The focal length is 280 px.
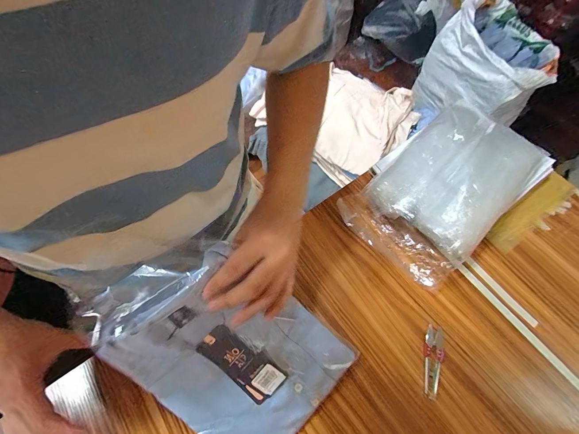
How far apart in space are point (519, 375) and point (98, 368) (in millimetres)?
611

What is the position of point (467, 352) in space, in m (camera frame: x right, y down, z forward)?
(0.264, 0.201, 0.413)

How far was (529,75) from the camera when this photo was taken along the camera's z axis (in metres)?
0.923

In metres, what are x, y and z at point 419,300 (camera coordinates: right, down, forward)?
(0.208, 0.133, 0.446)

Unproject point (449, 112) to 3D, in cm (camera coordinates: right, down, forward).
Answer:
(27.5, -17.9, 47.7)

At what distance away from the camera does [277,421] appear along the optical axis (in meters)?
0.364

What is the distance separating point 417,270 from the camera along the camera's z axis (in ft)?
1.505

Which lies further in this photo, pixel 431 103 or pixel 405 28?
pixel 405 28

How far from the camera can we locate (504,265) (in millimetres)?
464

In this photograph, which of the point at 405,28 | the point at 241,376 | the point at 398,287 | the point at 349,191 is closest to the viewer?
the point at 241,376

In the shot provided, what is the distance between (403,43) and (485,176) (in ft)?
5.344

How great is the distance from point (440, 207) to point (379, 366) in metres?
0.253

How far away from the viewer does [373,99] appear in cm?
82.9

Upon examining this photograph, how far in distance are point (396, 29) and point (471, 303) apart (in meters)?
1.752

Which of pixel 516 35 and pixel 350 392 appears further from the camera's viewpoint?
pixel 516 35

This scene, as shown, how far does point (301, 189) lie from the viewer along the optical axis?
36.4 cm

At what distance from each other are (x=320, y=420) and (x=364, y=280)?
20.9 centimetres

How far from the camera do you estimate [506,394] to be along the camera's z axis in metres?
0.393

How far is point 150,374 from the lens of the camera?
0.333 metres

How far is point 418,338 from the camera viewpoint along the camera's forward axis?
42.4 centimetres

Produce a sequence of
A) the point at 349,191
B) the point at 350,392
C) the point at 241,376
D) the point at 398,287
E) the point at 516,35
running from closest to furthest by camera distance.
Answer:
the point at 241,376
the point at 350,392
the point at 398,287
the point at 349,191
the point at 516,35

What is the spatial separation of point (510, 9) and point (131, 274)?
4.867 ft

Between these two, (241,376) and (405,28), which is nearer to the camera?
(241,376)
